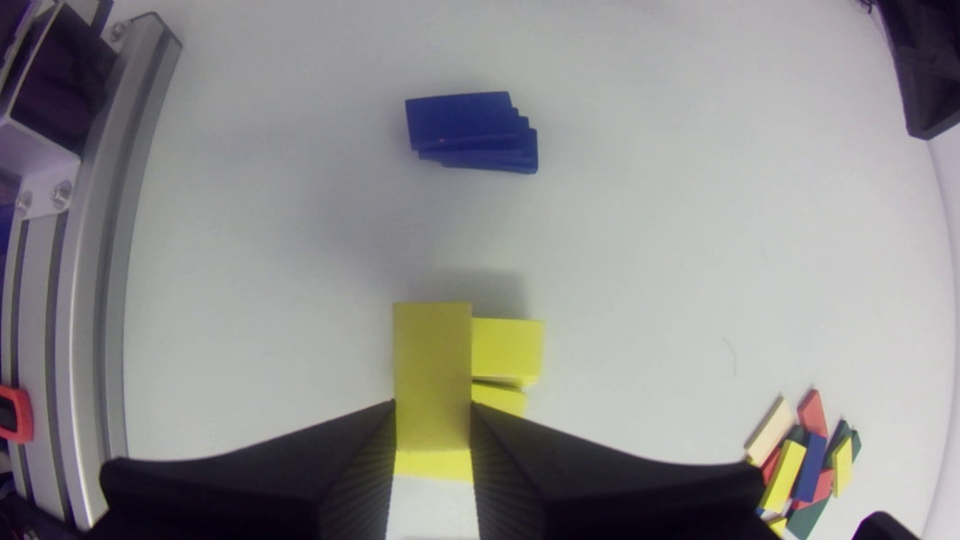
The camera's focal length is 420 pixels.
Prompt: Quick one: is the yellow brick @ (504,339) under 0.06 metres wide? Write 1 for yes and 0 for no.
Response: 1

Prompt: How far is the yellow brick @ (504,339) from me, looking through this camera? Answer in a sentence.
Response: From the viewpoint of this photo, the yellow brick @ (504,339) is 0.15 metres away.

